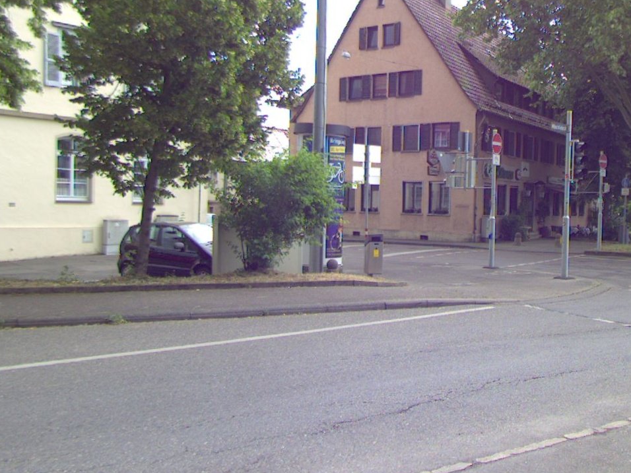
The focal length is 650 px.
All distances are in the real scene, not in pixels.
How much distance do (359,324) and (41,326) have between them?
3.80 m

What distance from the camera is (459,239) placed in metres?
29.8

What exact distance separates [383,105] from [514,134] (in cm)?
770

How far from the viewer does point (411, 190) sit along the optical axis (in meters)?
34.3

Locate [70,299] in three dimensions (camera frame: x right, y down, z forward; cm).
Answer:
(-325, 81, 932)

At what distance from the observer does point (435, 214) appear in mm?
33178

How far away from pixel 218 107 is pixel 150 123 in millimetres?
1131

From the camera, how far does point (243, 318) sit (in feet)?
29.1

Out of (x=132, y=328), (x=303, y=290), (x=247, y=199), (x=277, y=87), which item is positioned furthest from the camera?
(x=247, y=199)

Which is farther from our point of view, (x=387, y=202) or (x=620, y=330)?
(x=387, y=202)

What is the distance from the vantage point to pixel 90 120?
11.9 meters

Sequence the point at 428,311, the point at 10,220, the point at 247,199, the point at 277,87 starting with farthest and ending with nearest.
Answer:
the point at 10,220, the point at 247,199, the point at 277,87, the point at 428,311

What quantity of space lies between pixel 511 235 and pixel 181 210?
15.3 m

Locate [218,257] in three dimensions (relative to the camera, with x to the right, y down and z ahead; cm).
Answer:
(-199, 42, 1410)

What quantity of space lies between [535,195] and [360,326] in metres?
32.9

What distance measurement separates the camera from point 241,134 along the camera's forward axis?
12.2 metres

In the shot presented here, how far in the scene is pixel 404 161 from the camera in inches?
1348

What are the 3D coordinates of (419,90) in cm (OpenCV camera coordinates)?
(547, -737, 3355)

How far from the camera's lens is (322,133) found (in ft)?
60.2

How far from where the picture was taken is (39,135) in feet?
75.0

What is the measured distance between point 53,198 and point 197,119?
1487 centimetres

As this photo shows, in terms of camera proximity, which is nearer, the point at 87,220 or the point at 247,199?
the point at 247,199

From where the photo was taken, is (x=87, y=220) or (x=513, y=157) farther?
(x=513, y=157)
